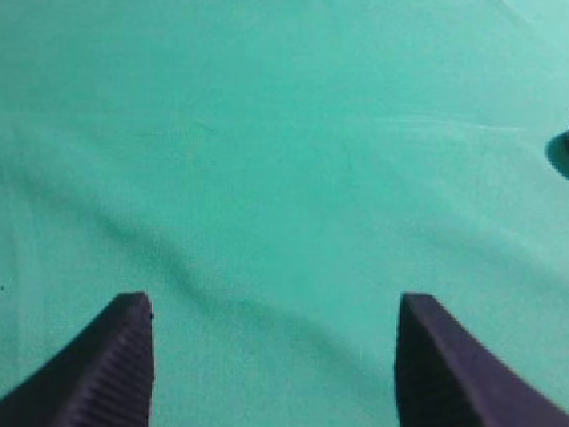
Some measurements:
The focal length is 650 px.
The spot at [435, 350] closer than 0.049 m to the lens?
no
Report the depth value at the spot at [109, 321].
0.104 m
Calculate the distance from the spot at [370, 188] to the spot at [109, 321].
0.218 m
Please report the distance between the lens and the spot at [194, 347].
0.242 m
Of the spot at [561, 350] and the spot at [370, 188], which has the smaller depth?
the spot at [561, 350]
